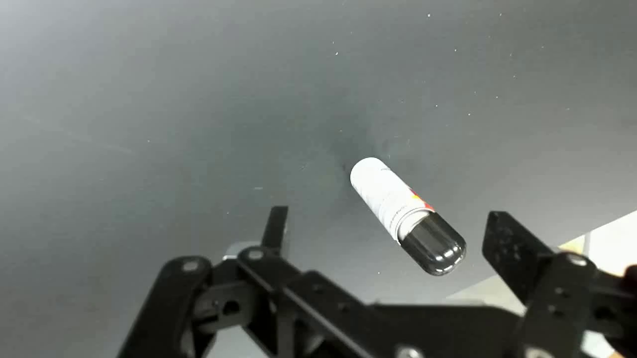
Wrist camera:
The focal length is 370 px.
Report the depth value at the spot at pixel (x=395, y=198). 0.403 metres
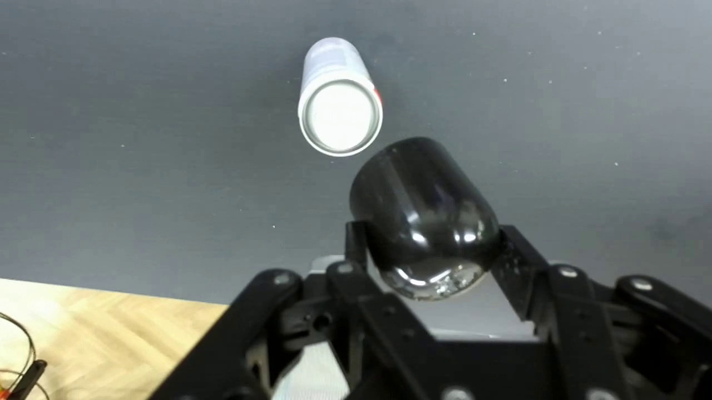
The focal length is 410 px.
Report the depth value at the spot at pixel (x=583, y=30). 0.379 metres
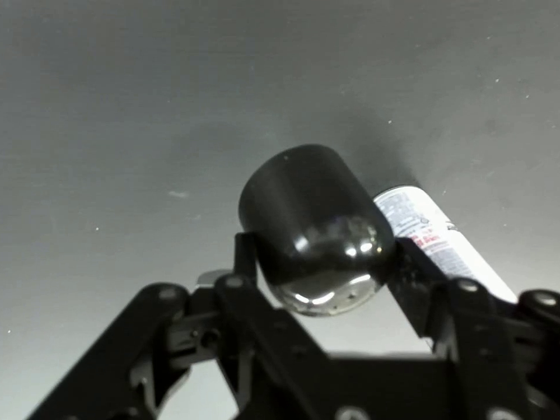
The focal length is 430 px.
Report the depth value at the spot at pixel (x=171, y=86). 0.205 metres
